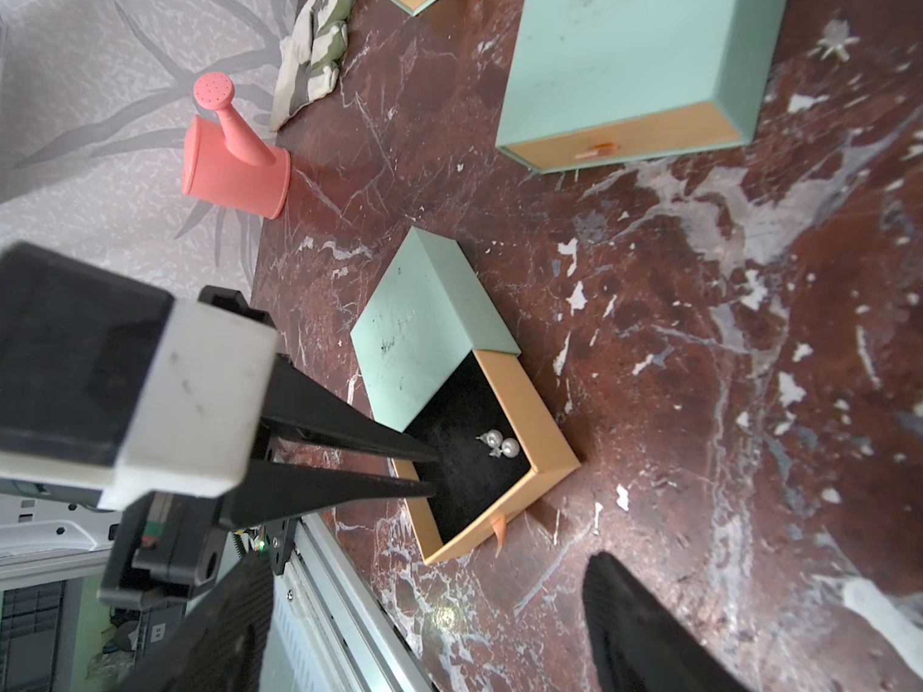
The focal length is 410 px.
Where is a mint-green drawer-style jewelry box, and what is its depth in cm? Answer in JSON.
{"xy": [644, 51], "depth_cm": 14.0}
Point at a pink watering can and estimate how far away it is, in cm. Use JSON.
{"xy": [237, 172], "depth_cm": 52.7}
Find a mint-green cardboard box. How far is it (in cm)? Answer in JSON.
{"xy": [430, 319], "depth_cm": 22.0}
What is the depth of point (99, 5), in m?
0.566
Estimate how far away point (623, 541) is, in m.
0.163
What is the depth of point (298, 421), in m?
0.148
